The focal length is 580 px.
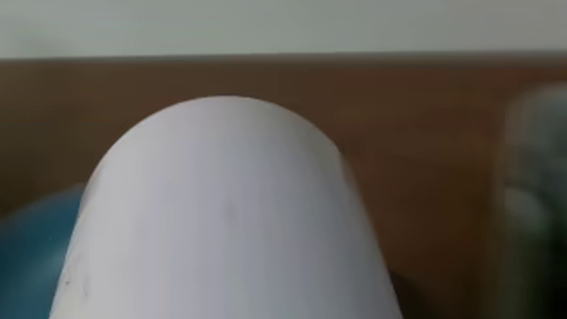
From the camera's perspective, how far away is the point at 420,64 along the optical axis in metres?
0.49

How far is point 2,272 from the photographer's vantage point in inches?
15.13

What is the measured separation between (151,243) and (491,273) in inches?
11.57

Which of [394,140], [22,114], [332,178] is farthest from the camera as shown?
[22,114]

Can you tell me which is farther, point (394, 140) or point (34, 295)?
point (394, 140)

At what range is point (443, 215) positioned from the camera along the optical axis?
37.9cm

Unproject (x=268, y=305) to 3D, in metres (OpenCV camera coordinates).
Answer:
(-0.002, 0.021, 0.082)

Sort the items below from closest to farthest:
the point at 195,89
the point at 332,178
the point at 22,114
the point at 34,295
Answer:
1. the point at 332,178
2. the point at 34,295
3. the point at 195,89
4. the point at 22,114

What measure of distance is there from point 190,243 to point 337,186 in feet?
0.12

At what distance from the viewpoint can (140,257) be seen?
8.8 centimetres

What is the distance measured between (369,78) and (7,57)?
1.461 ft

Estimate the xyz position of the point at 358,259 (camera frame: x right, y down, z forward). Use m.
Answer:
(0.013, 0.017, 0.099)

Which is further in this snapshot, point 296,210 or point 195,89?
point 195,89

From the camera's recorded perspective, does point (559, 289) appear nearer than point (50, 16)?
Yes

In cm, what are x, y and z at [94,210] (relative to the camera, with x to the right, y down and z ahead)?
(-3.6, 0.9, 10.5)

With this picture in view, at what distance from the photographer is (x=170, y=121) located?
11.6cm

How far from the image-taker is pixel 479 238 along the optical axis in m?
0.36

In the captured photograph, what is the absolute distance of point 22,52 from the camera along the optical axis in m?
0.66

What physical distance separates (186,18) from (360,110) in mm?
195

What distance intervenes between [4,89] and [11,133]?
93mm

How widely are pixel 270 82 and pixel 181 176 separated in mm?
422

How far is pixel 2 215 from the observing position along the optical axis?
474mm

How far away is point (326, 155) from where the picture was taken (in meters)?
0.12
